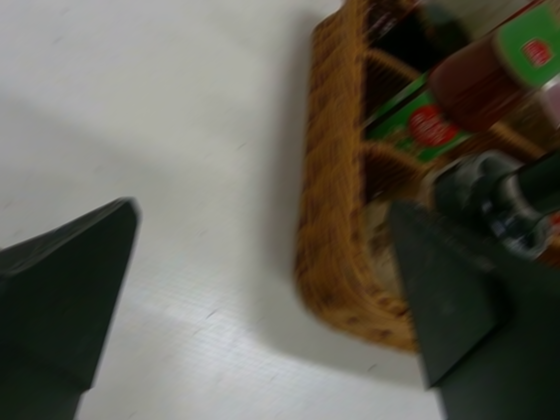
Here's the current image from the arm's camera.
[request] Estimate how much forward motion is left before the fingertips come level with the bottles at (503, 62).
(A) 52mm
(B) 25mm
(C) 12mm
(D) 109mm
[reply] (D) 109mm
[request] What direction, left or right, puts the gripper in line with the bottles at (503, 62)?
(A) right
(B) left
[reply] (A) right
